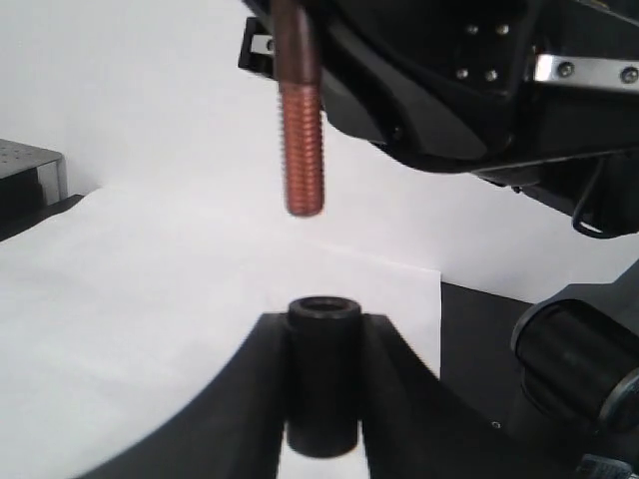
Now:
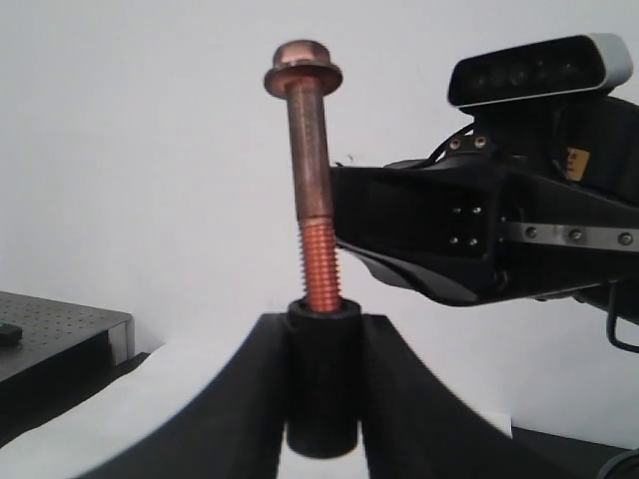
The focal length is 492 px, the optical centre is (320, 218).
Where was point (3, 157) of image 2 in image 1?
out of view
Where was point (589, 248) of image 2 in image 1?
moved
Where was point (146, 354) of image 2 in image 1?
[80, 196]
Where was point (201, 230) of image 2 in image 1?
[139, 64]
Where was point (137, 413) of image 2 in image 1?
[72, 251]
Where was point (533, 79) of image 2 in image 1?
moved
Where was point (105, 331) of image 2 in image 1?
[33, 169]
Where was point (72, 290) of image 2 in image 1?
out of view
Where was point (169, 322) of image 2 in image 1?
[105, 165]
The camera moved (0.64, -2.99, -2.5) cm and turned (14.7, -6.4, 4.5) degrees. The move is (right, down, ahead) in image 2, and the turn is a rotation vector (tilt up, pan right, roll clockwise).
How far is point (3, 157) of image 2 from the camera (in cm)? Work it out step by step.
Match in image 1: out of view, so can't triangulate
Depth by eye ≈ 86.5 cm
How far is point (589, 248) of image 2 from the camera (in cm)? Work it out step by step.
Match in image 1: it moved, so can't triangulate
Depth by eye ≈ 17.1 cm
